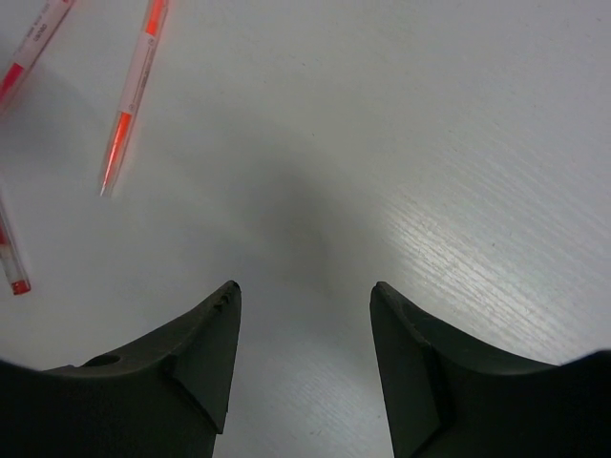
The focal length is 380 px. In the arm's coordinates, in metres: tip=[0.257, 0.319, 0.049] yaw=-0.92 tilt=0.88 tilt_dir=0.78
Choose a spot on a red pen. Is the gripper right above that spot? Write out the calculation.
Red pen: pixel (43, 32)
Spot straight below the gripper: (324, 275)
Gap right in the picture ≈ -0.175 m
Gap up in the picture ≈ 0.153 m
Picture right, in the arm's axes = (cos(yaw), sin(yaw)) = (cos(-0.92), sin(-0.92)) = (0.606, -0.796)
Picture up, in the arm's axes = (-sin(yaw), cos(yaw)) = (0.796, 0.606)
Move = gap right × picture right + gap up × picture up = -0.175 × (0.606, -0.796) + 0.153 × (0.796, 0.606) = (0.016, 0.232) m
Target = tip + move = (0.257, 0.319) + (0.016, 0.232) = (0.273, 0.551) m
Length of the move = √(0.016² + 0.232²) = 0.233 m
Lined up (within 0.02 m)? 0.233 ≥ 0.02, so no
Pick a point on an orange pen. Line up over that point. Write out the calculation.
Orange pen: pixel (138, 72)
Spot straight below the gripper: (324, 275)
Gap right in the picture ≈ -0.109 m
Gap up in the picture ≈ 0.122 m
Picture right, in the arm's axes = (cos(yaw), sin(yaw)) = (cos(-0.92), sin(-0.92)) = (0.606, -0.796)
Picture up, in the arm's axes = (-sin(yaw), cos(yaw)) = (0.796, 0.606)
Move = gap right × picture right + gap up × picture up = -0.109 × (0.606, -0.796) + 0.122 × (0.796, 0.606) = (0.031, 0.161) m
Target = tip + move = (0.257, 0.319) + (0.031, 0.161) = (0.288, 0.480) m
Length of the move = √(0.031² + 0.161²) = 0.164 m
Lined up before the move (within 0.02 m)? 0.164 ≥ 0.02, so no
